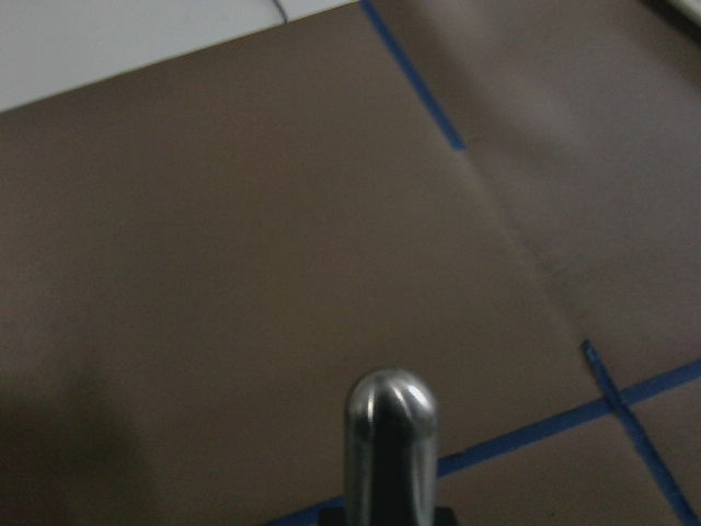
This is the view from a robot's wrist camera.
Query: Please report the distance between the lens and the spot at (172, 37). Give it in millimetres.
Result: about 450 mm
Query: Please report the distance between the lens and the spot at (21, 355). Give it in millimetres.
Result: about 338 mm
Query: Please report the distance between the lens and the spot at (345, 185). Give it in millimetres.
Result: about 377 mm
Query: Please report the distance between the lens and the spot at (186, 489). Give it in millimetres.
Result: about 298 mm
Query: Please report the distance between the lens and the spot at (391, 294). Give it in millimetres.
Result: about 339 mm
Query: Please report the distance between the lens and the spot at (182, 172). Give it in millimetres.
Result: about 391 mm
